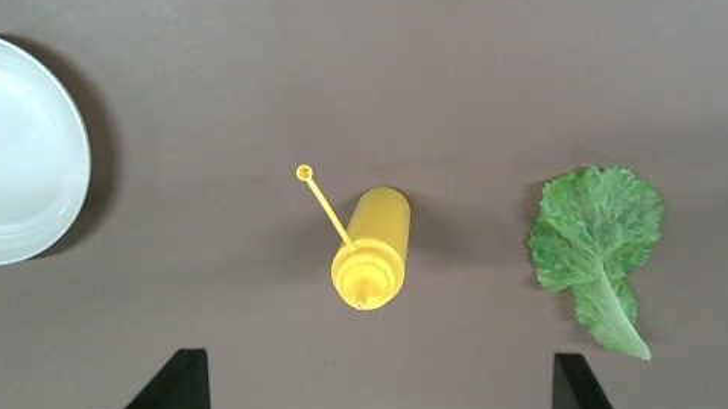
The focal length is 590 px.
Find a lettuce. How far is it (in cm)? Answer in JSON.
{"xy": [596, 244], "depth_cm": 49.5}
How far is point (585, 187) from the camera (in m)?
0.49
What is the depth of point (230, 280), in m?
0.53
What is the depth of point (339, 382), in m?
0.55
